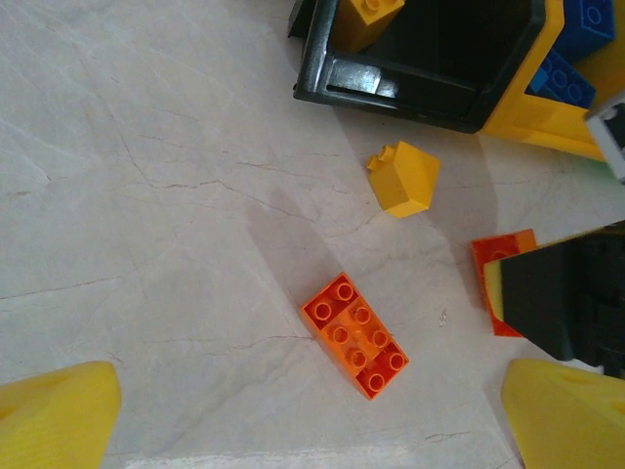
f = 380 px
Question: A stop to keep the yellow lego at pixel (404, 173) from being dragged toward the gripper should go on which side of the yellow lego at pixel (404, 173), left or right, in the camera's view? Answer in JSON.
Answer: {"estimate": "left"}

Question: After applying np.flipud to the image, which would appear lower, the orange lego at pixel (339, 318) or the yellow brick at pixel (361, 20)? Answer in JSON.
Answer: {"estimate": "the yellow brick"}

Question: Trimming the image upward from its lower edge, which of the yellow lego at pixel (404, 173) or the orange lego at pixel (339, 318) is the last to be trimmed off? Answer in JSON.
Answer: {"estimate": "the yellow lego"}

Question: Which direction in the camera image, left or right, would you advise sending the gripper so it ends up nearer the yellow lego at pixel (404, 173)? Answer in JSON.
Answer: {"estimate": "right"}

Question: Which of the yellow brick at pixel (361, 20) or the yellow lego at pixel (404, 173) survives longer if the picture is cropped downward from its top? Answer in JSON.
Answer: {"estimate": "the yellow lego"}

